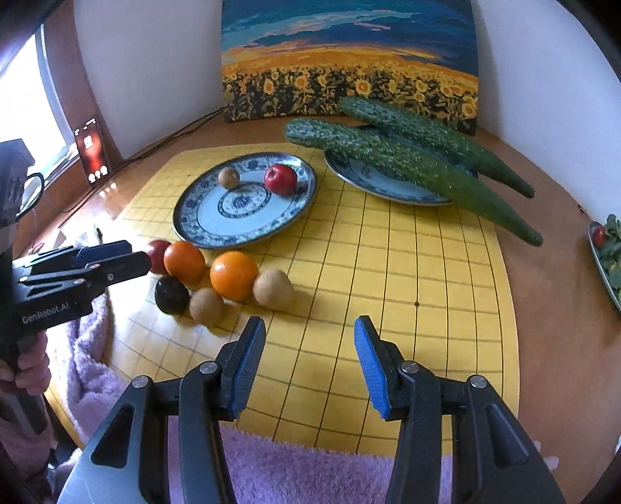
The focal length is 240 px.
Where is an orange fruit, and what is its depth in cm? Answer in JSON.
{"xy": [233, 271], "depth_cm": 14.7}
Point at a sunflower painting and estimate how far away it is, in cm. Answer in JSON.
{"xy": [294, 56], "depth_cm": 31.4}
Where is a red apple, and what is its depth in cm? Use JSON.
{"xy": [281, 177], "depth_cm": 20.6}
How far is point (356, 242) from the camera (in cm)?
18.9
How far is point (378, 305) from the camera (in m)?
0.155
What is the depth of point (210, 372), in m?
0.071
